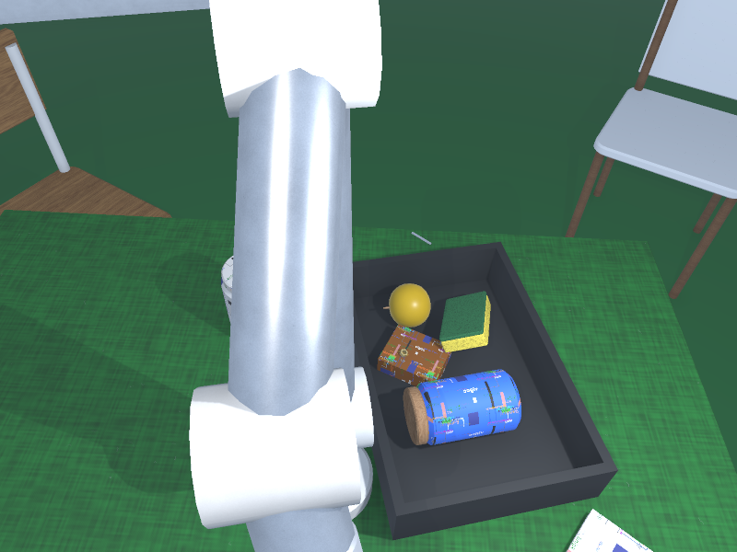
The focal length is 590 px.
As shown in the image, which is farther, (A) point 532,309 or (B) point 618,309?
(B) point 618,309

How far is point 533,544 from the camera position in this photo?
2.271 ft

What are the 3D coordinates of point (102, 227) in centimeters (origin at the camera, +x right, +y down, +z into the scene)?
(-46.4, -8.4, 103.8)

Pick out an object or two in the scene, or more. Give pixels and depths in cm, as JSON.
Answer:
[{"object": "box", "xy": [417, 359], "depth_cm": 82.5}, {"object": "jar", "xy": [462, 408], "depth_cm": 72.5}, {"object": "sponge", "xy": [465, 322], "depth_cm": 82.8}]

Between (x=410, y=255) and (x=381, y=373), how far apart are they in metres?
0.186

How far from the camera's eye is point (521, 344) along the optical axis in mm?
871

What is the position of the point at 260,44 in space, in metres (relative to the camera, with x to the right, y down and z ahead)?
(-0.057, -0.121, 0.310)

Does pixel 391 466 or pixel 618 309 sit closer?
pixel 391 466

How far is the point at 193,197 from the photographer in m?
2.284

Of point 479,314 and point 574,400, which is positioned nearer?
point 574,400

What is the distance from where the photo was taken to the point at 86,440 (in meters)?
0.769

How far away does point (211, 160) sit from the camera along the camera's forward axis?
2.443 meters

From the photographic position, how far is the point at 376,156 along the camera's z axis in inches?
97.73

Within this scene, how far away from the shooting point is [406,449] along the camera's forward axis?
76.6 cm

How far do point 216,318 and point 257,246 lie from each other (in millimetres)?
612

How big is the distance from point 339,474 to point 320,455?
0.015m

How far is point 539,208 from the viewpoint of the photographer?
2.281 meters

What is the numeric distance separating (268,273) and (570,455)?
0.589 m
